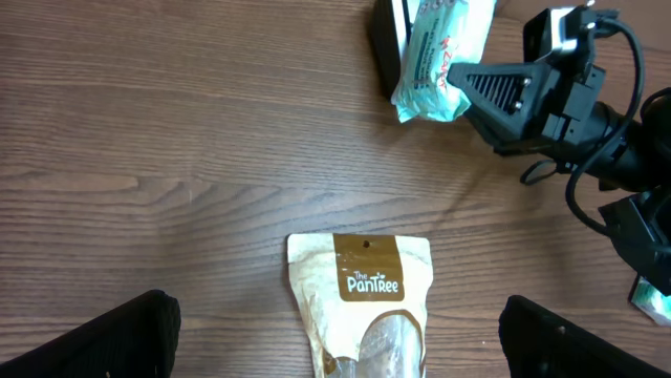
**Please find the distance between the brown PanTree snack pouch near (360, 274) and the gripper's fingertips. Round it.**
From the end effector fingertips to the brown PanTree snack pouch near (360, 274) it is 0.23 m.

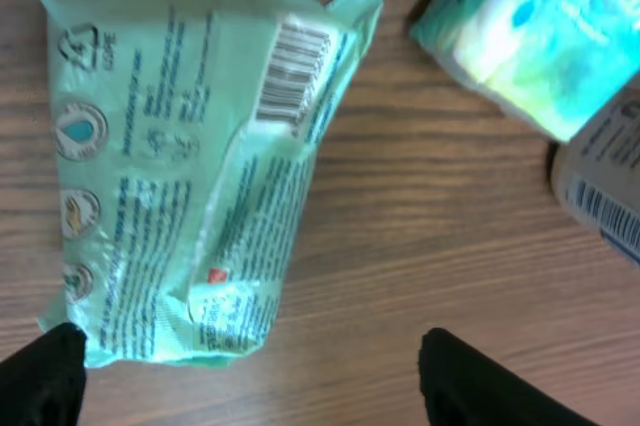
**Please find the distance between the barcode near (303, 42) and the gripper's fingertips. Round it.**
From the end effector fingertips to the barcode near (303, 42) it is 0.07 m.

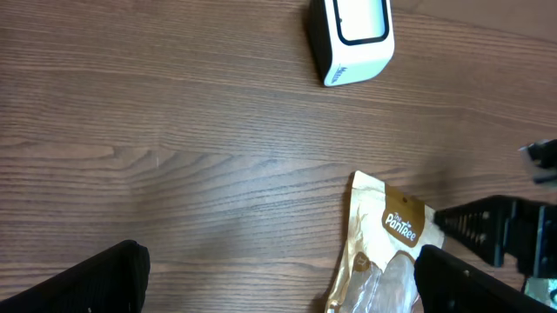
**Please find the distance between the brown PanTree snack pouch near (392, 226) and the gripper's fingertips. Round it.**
From the end effector fingertips to the brown PanTree snack pouch near (392, 226) it is 0.32 m.

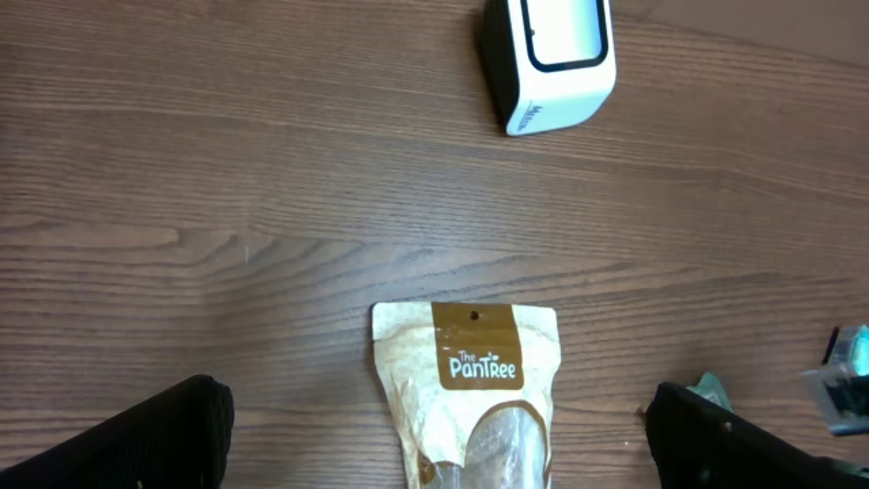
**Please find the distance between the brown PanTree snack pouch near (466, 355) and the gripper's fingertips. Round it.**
From the end effector fingertips to the brown PanTree snack pouch near (466, 355) it is 0.23 m.

